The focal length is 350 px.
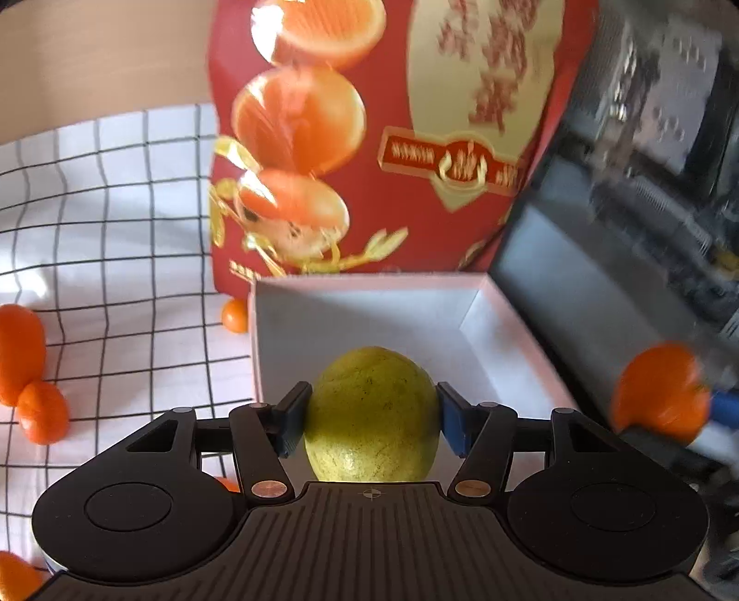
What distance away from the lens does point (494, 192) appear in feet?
0.780

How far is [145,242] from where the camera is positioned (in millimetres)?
252

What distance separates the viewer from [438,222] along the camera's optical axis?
0.807ft

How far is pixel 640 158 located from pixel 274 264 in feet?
1.086

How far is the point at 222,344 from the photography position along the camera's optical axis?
0.263 m

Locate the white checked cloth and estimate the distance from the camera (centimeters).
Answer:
(115, 231), 23.8 centimeters

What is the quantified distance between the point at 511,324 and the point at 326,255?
0.155 m

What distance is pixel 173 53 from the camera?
0.615ft

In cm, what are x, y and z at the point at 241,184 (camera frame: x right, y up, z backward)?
(-9.2, 8.5, -22.4)

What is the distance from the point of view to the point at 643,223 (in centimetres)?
23.7

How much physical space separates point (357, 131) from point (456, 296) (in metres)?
0.163

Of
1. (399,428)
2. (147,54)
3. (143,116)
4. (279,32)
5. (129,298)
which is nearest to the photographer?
(399,428)

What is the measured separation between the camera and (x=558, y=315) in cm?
28.4

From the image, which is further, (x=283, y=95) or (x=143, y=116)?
(x=143, y=116)

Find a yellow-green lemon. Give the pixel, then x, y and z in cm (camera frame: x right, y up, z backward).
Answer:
(372, 411), at (0.1, -3.4, -10.7)

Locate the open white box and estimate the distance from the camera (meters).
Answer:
(508, 342), 0.267 meters

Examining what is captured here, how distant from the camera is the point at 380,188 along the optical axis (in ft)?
0.726

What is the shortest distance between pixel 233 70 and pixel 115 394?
0.798 ft

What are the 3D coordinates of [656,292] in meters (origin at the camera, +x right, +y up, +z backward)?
(0.254, 0.011, -0.229)

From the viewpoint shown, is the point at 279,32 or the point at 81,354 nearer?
the point at 279,32
